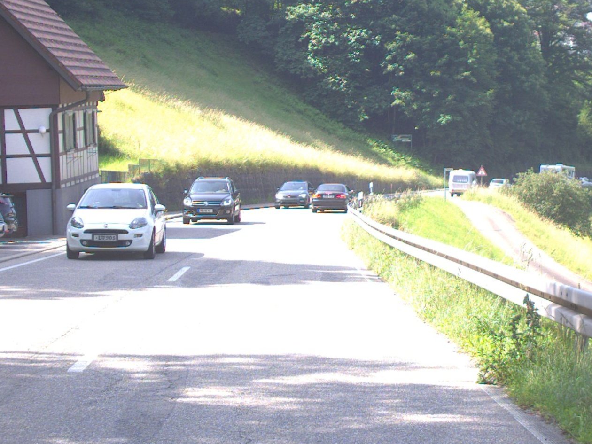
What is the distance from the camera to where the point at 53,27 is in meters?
44.6

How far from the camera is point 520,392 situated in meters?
11.8

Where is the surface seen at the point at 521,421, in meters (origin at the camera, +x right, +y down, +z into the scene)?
(1.49, 1.30, 10.58)

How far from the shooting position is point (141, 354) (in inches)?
570

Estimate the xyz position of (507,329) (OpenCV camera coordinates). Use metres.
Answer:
(1.97, 1.00, 14.98)

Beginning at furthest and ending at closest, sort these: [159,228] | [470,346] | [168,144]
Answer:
1. [168,144]
2. [159,228]
3. [470,346]

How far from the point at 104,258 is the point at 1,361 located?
16880 millimetres

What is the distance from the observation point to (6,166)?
4364 centimetres

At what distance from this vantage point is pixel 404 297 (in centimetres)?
2154

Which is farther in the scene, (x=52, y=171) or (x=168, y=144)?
(x=168, y=144)

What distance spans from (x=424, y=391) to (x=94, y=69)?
1322 inches

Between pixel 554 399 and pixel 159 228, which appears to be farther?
pixel 159 228

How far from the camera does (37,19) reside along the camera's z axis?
1685 inches

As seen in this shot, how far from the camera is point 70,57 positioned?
4257cm

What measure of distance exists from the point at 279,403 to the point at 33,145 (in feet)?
109

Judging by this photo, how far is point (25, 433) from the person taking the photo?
9880 millimetres

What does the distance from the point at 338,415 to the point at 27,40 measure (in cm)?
3385

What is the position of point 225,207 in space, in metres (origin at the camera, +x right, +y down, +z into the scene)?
(-2.48, -0.49, 56.40)

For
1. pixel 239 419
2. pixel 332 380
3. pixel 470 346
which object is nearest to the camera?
pixel 239 419

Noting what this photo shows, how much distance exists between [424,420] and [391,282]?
560 inches

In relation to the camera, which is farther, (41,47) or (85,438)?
(41,47)

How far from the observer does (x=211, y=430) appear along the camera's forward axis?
33.1 ft

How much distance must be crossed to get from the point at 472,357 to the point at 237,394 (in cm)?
331
